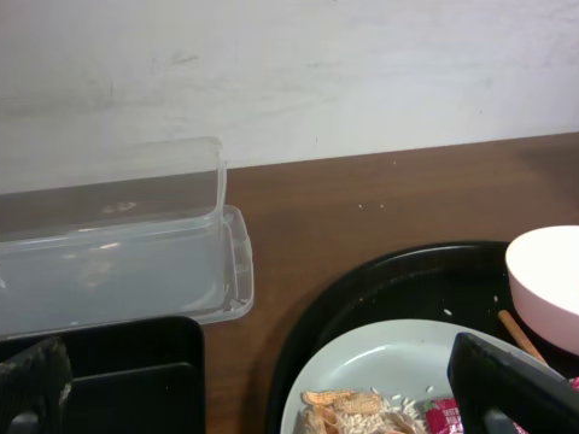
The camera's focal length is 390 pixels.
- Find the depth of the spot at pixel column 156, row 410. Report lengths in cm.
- ~26.4 centimeters.
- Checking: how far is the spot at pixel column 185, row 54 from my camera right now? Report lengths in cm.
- ~53.3 centimeters.
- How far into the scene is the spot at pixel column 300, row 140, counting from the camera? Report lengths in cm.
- ~62.1 centimeters.
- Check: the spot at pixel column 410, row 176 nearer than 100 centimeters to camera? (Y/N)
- Y.
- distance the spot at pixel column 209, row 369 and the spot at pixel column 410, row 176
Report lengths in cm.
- ~39.9 centimeters.
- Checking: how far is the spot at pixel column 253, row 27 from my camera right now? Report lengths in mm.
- ~531 millimeters.
